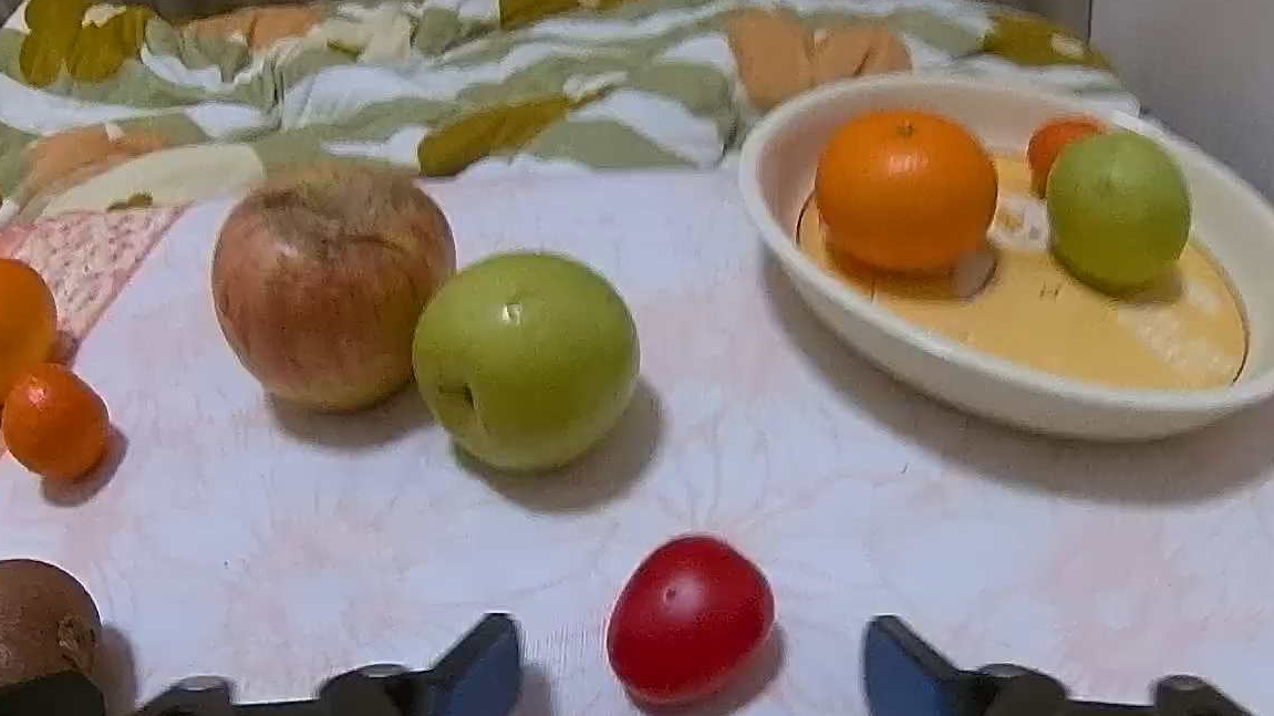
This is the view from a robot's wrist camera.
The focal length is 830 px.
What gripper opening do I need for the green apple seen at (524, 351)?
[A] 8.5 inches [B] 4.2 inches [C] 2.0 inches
C
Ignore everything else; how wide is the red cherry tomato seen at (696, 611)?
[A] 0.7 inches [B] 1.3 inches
B
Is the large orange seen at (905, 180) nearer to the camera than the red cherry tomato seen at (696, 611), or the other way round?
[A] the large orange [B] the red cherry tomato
B
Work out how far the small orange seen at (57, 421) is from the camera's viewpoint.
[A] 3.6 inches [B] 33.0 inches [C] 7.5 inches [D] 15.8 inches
C
